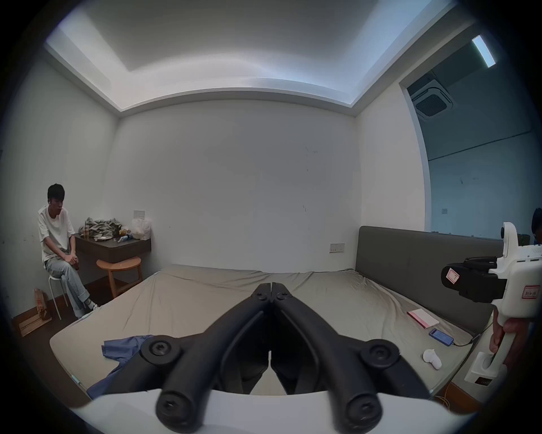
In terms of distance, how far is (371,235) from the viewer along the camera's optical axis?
1.342 m

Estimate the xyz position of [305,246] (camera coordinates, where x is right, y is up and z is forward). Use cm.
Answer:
(33.7, -28.8, 155.7)

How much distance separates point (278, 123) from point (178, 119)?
46.14 inches

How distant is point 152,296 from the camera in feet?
2.521

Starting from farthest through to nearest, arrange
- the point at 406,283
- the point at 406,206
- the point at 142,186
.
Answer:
the point at 142,186
the point at 406,206
the point at 406,283

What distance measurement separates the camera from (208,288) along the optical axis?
1.048 metres

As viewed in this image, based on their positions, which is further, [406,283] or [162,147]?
[162,147]

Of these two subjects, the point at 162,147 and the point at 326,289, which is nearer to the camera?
the point at 326,289

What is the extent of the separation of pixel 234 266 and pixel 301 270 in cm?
66.8

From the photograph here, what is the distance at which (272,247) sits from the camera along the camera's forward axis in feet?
5.018

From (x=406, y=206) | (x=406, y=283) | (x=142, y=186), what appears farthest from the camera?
(x=142, y=186)

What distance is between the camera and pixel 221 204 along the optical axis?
1.488 metres

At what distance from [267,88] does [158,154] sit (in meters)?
1.403

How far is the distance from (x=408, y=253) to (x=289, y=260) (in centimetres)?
107.0

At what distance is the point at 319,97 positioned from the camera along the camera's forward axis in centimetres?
142.6

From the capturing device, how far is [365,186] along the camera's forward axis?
1558 mm

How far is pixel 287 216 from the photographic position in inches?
60.69

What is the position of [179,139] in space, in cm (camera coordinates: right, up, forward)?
(-100.4, 85.5, 144.5)

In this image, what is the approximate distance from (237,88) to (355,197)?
1763 mm

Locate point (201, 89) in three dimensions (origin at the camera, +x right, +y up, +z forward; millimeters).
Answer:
(-778, 1433, 1318)

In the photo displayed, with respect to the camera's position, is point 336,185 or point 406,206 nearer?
point 406,206

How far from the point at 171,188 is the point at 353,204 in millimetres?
1937

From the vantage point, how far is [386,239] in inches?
44.87
